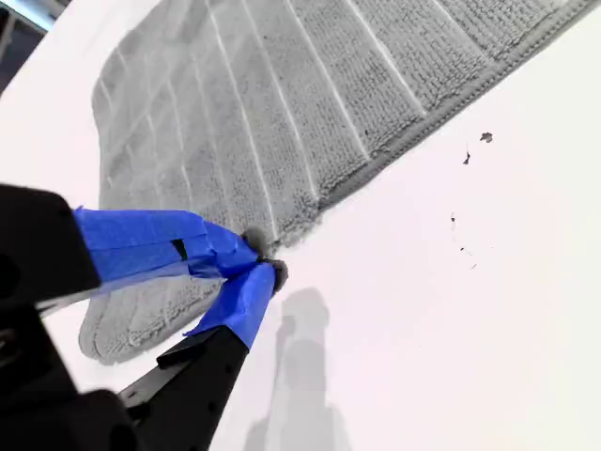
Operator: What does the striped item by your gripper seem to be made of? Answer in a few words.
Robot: Soft, fluffy fabric
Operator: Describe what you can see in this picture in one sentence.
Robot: My black gripper, with blue tape on its fingertips, is at the edge of a grey striped cloth on a white surface that has a few small dark specks on it.
Operator: How far apart, point to point, are the towel at (282, 93) and the point at (55, 69)?
Robot: ~34.6 centimeters
Operator: Distance of the towel at (282, 93) from the lens?
Robot: 16.6 centimeters.
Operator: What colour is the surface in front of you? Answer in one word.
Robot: White
Operator: Please compute the straight-line distance between the point at (338, 85) and the point at (577, 63).
Robot: Around 7.1 centimeters, point to point.
